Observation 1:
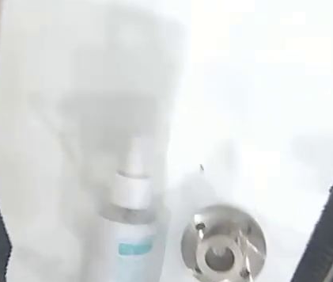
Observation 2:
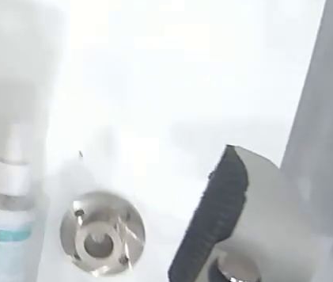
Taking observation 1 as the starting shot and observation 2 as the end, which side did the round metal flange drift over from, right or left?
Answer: right
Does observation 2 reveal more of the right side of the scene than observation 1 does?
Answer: yes
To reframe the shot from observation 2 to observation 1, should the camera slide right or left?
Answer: left
